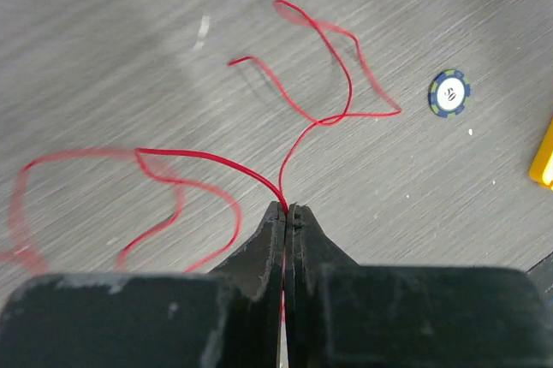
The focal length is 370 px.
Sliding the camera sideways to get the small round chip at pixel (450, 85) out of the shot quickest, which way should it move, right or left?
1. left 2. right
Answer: 1. left
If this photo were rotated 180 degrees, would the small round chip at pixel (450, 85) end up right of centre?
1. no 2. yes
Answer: 1. no
